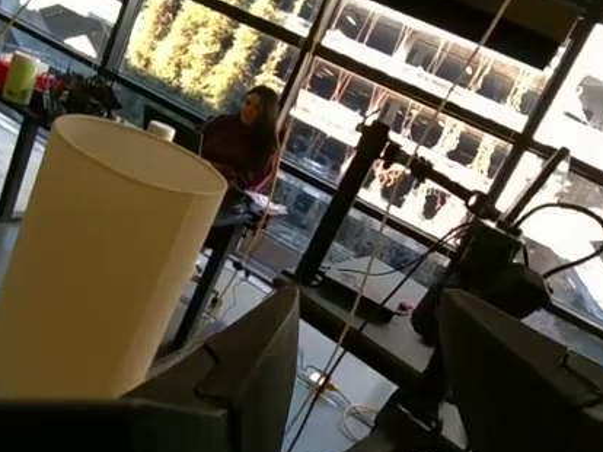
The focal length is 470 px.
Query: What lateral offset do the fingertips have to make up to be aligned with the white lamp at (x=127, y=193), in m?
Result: Left: 0.167 metres.
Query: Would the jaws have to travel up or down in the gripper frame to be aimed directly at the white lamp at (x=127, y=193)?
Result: Down.
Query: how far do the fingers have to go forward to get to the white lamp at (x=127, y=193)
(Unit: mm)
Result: Roughly 261 millimetres.
